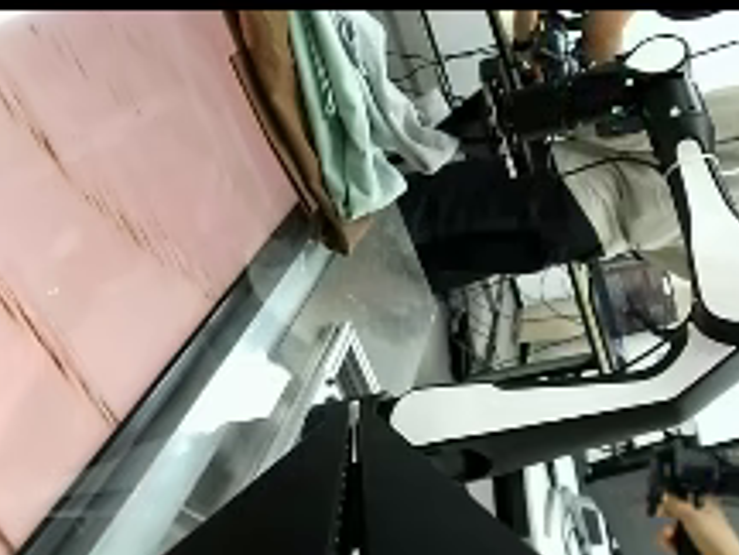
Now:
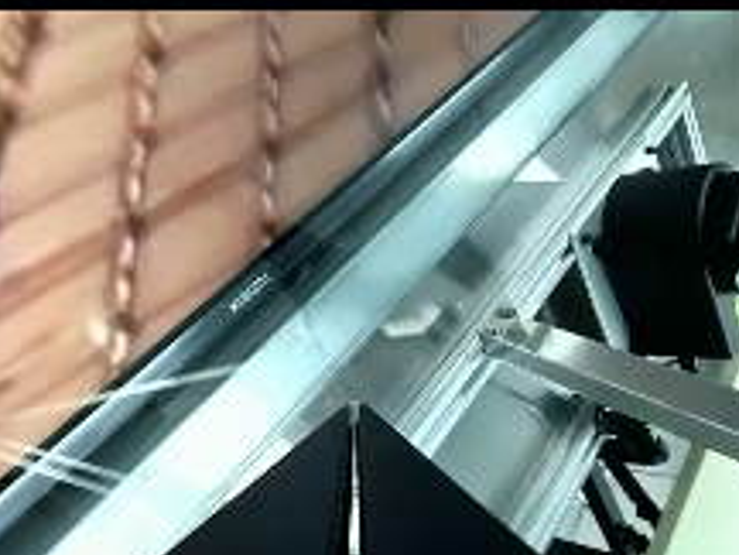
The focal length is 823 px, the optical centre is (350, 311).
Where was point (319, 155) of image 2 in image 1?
[71, 444]
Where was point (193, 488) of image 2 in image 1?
out of view
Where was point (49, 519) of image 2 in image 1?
out of view
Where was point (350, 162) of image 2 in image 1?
[96, 443]
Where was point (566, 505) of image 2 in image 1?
out of view
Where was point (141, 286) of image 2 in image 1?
out of view
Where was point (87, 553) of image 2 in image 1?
out of view
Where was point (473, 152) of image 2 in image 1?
[195, 412]
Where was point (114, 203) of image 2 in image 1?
out of view
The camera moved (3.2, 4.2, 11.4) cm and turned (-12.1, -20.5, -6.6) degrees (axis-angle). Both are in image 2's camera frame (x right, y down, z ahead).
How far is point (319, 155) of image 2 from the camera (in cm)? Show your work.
In image 1: (71, 444)
Lens distortion: small
With the camera's turn undone = (71, 444) rotated by (12.1, 20.5, 6.6) degrees = (374, 251)
Shift in y = 251 - 155 = 96 px
Pixels from centre = 251 - 311 = -60 px
Depth = (focal length * move down - pixels from centre * move ahead) / shift = (823 * 4.2 - (-60) * 11.4) / 96 = (3456.6 - (-684)) / 96 = 4140.6 / 96 = 43.1 cm
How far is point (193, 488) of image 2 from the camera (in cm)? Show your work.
In image 1: out of view, so can't triangulate
Depth by eye ~ 36.4 cm
